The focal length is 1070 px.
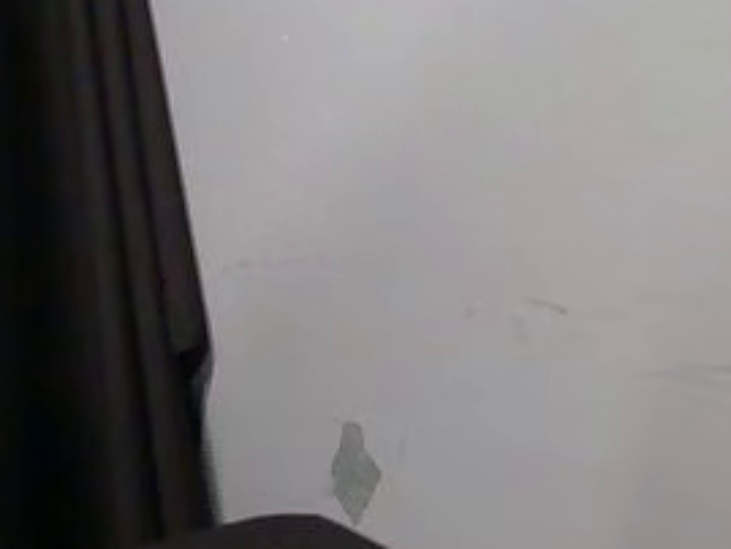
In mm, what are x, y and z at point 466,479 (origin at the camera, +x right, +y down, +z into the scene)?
(61, 123, 634)

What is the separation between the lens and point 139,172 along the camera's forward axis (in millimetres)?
894

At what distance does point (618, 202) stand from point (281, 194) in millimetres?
335

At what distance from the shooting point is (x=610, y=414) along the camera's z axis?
0.522 m

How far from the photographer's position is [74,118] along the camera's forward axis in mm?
872

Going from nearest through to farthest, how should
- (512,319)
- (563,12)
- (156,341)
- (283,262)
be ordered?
(563,12) → (512,319) → (283,262) → (156,341)

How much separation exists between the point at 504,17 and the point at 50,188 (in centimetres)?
47.2

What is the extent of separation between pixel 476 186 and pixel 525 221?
0.045 meters

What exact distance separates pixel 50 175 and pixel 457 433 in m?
0.438

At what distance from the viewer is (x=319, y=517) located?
79.4 centimetres

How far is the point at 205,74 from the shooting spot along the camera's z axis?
0.869 m

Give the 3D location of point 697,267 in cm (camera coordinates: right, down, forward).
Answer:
(14.8, -0.3, 46.8)

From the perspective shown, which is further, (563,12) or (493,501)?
(493,501)

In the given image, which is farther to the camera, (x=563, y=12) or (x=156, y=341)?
(x=156, y=341)

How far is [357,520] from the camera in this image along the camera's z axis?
75.1 cm

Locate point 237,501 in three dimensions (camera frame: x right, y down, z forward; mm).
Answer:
(-108, 195, 923)

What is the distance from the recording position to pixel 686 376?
477 millimetres

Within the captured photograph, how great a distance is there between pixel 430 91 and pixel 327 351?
0.718ft

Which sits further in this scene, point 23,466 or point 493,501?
point 23,466

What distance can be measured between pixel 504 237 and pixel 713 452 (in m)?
0.173

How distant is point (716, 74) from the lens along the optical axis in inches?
17.78

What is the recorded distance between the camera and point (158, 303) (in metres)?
0.896

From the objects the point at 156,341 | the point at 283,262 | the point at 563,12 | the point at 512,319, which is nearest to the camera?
the point at 563,12
